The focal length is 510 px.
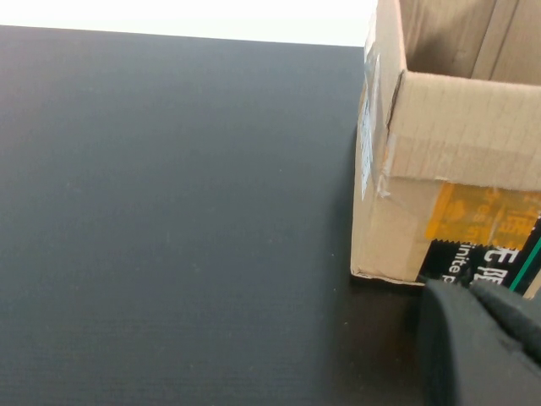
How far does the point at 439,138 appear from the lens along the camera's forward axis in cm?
22.8

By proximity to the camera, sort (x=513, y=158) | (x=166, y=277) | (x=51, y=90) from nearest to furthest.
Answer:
(x=513, y=158) < (x=166, y=277) < (x=51, y=90)

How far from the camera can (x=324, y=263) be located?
32.5 centimetres

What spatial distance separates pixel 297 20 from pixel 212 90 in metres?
0.18

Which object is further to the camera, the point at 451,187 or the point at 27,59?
the point at 27,59

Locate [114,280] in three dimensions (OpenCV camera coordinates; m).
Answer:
(-0.092, 0.040, 0.309)

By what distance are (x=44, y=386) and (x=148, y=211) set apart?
13.7cm

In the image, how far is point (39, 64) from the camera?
0.52 meters

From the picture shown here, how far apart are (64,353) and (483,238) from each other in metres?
0.23

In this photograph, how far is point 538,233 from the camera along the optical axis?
27.1 centimetres

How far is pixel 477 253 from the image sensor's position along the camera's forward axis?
11.23 inches

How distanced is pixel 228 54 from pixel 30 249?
317 mm

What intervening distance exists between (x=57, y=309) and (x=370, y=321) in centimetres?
17.7

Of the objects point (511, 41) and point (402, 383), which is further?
point (511, 41)

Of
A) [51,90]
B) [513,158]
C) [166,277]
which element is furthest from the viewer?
[51,90]

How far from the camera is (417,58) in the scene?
412 millimetres

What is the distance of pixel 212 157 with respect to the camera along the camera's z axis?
0.41 m

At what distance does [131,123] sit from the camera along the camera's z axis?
44.1 centimetres

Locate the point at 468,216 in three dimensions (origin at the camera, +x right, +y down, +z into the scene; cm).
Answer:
(10.4, 0.1, 26.6)

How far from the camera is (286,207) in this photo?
0.36 m

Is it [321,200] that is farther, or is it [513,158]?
[321,200]

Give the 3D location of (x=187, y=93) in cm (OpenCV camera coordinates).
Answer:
(-7.6, -11.4, 48.4)

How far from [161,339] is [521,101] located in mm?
208
